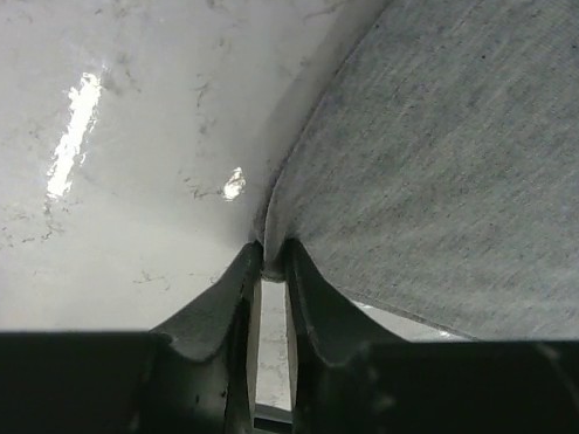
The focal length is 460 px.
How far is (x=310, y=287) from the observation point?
10.5 cm

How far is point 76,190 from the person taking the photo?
0.439 ft

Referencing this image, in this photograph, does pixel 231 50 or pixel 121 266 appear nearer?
pixel 231 50

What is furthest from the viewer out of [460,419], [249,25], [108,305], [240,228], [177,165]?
[108,305]

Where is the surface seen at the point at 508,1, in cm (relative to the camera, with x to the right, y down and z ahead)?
(4.2, -4.1, 8.6)

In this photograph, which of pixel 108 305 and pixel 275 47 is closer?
pixel 275 47

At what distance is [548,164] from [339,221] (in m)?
0.06

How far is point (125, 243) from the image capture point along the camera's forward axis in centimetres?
15.4

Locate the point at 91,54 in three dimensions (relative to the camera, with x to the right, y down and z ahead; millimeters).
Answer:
(-44, -36, 99)

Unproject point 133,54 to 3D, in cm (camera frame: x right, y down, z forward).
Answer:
(-3.5, -3.6, 9.9)

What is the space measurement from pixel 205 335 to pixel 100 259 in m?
0.10

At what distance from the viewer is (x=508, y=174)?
0.403 ft

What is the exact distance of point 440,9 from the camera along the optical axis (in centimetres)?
8.8

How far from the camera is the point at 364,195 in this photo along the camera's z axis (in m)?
0.13

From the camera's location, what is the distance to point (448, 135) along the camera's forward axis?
0.371ft

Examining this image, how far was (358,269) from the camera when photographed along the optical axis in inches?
6.08

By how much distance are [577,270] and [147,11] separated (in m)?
0.15

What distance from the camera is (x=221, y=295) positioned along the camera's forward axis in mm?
99

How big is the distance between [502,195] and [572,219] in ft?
0.08

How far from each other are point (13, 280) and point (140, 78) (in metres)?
0.12

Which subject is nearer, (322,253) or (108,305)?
(322,253)

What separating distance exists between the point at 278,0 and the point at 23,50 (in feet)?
0.19

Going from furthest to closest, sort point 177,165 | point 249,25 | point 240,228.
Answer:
point 240,228 > point 177,165 > point 249,25
